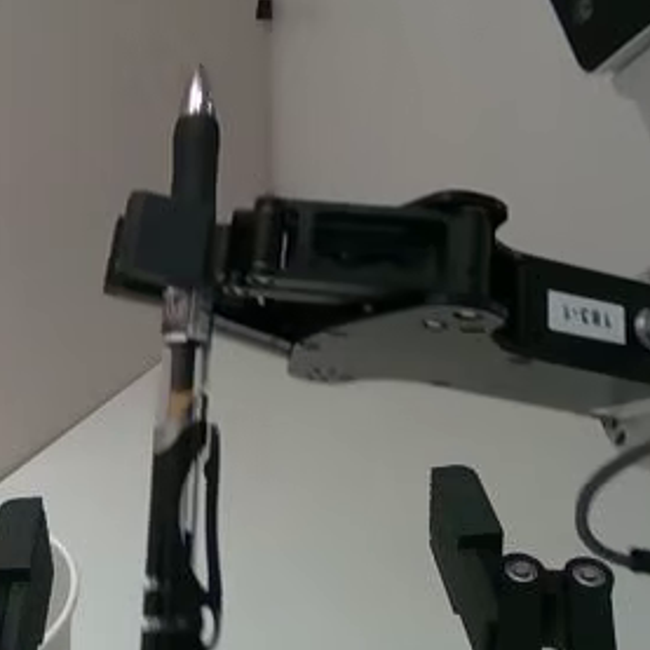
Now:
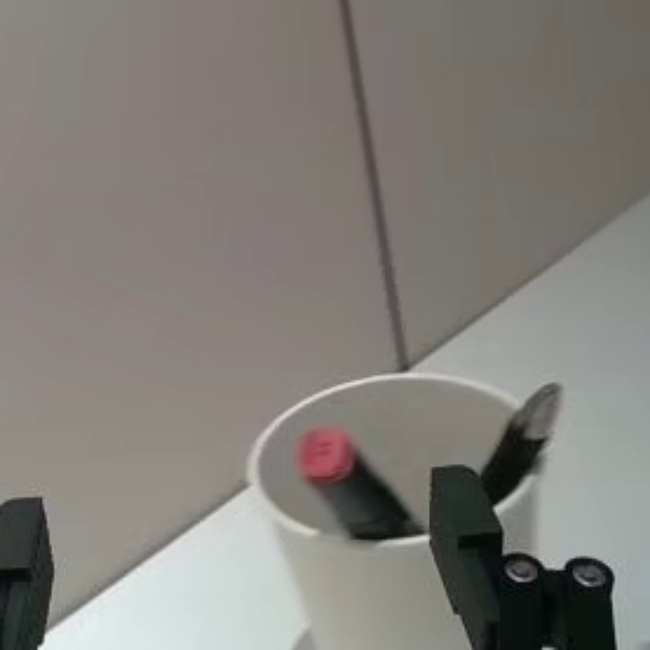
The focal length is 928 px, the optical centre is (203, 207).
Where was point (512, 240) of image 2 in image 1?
[93, 362]
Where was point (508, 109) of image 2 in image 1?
[93, 241]
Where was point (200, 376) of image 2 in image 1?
out of view
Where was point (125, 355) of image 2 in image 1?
out of view
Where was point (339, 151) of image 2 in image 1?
out of view
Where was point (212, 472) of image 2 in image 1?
out of view
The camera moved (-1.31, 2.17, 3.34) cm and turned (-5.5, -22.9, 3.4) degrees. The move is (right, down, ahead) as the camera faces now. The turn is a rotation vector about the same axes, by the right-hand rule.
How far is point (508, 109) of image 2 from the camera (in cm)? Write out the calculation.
Same point in image 1: (93, 241)
Lens distortion: small
With the camera's turn undone = (93, 241) rotated by (5.5, 22.9, -3.4) degrees = (471, 146)
Disparity in x = 471 − 508 = -37 px
Pixels from centre = 471 − 203 = 268 px
Depth = (focal length × move right − pixels from centre × move ahead) / disparity = (928 × (-1.31) − 268 × 3.34) / (-37) = (-1215.68 − 895.12) / (-37) = -2110.8 / (-37) = 57.0 cm
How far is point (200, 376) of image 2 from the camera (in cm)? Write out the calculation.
Same point in image 1: out of view, so can't triangulate
Depth ≈ 44.6 cm
